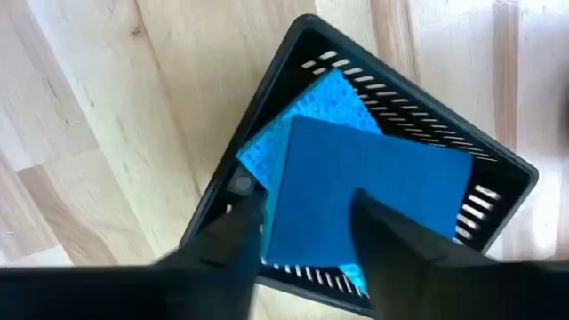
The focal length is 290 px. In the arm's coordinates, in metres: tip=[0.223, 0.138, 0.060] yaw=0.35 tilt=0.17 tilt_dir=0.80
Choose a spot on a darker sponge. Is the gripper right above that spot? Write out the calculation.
Darker sponge: at (373, 178)
Where the gripper would land: (304, 195)
Offset right in the image ≈ 0.033 m
Offset up in the image ≈ 0.004 m
Image right, in the arm's axes = (cos(yaw), sin(yaw)) = (cos(0.35), sin(0.35)) = (0.939, 0.343)
Image up, in the arm's axes = (-sin(yaw), cos(yaw)) = (-0.343, 0.939)
Move = offset right · image right + offset up · image up = 0.033 · (0.939, 0.343) + 0.004 · (-0.343, 0.939) = (0.030, 0.015) m
Target = tip + move = (0.223, 0.138) + (0.030, 0.015) = (0.253, 0.153) m
Distance to move = √(0.030² + 0.015²) = 0.034 m
Lined up (within 0.02 m)? 0.034 ≥ 0.02, so no
